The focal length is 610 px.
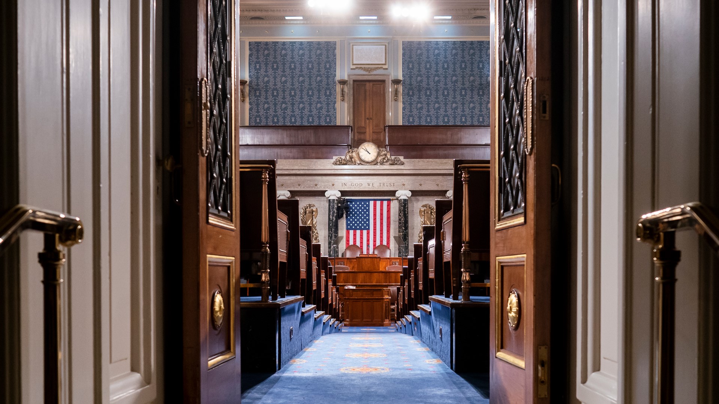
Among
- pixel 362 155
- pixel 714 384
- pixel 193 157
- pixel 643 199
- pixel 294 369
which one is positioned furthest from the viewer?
pixel 362 155

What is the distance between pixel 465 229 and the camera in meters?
4.12

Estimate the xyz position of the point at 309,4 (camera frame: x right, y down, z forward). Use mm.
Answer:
(-1219, -4783, 14844)

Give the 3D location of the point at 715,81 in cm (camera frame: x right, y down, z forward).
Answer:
(65, -22, 112)

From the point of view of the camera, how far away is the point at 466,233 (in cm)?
412

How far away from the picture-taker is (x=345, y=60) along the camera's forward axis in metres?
15.7

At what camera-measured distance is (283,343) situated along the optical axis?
405 cm

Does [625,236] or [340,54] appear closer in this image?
[625,236]

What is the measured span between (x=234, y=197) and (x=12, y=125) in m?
1.36

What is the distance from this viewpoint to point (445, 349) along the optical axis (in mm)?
4180

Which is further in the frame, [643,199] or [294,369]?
[294,369]

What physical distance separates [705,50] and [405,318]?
6814 millimetres

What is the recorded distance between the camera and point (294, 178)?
15133 millimetres

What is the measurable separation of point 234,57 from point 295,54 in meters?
13.5

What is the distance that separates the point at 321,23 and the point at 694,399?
1549cm

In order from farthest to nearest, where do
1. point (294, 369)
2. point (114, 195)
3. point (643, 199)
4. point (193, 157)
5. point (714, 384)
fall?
point (294, 369)
point (193, 157)
point (114, 195)
point (643, 199)
point (714, 384)

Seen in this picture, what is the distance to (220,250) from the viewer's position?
7.28 feet

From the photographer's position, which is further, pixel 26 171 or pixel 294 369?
pixel 294 369

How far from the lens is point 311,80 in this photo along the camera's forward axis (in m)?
15.7

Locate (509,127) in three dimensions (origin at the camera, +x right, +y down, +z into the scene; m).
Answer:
(0.59, -0.29, 2.43)

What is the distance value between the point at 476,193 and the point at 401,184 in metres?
10.9

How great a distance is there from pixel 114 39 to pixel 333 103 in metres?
14.1

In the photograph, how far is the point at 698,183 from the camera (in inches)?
44.2
